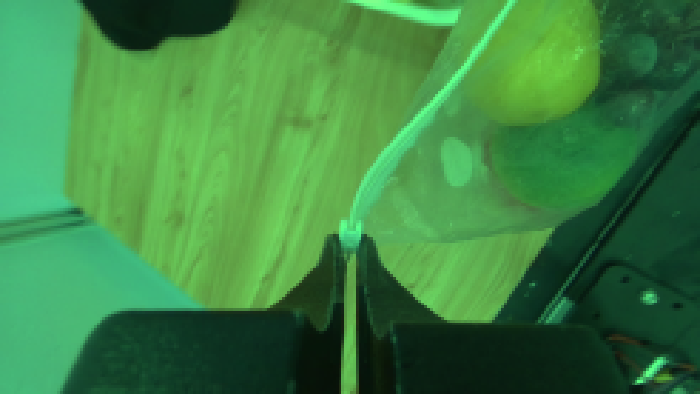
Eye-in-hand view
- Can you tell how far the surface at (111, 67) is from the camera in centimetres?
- The camera is 52.4 cm from the surface at (111, 67).
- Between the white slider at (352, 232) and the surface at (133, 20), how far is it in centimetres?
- About 44.6 cm.
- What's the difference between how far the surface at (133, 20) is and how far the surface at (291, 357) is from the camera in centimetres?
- Just about 38.6 cm.
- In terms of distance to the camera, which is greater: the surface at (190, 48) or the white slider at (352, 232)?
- I'd go with the surface at (190, 48).
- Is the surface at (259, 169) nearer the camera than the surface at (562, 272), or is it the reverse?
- The surface at (562, 272) is nearer the lens.
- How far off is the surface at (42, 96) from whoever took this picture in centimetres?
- That's 54.9 cm.
